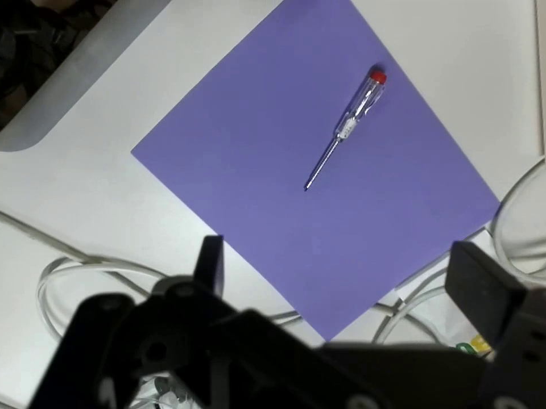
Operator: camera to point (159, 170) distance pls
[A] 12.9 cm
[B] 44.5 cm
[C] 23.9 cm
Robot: [B]
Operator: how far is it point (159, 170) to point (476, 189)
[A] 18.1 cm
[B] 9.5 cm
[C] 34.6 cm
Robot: [C]
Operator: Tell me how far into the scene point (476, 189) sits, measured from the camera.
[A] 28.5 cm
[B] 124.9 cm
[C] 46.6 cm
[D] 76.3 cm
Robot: [C]
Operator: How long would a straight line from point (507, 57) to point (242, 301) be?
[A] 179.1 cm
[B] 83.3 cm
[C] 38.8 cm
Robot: [C]
